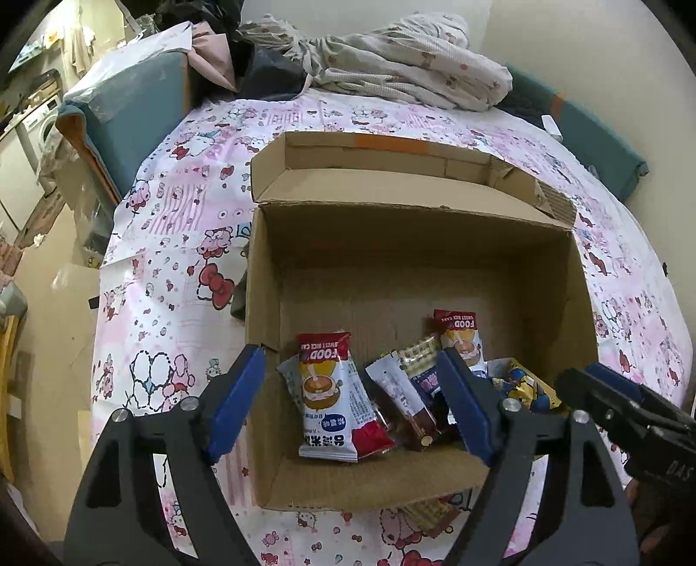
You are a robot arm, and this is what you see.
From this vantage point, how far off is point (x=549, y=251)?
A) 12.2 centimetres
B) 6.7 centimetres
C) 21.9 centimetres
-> C
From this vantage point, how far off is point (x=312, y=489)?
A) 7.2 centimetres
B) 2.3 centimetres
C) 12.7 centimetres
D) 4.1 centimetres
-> C
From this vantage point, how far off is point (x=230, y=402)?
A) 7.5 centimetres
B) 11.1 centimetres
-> A
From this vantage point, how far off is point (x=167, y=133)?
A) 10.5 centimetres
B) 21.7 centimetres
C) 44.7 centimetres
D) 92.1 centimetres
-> C
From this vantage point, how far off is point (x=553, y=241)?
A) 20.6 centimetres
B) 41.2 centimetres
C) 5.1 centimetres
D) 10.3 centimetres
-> A
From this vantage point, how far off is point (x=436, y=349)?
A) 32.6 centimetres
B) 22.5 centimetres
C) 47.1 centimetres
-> B
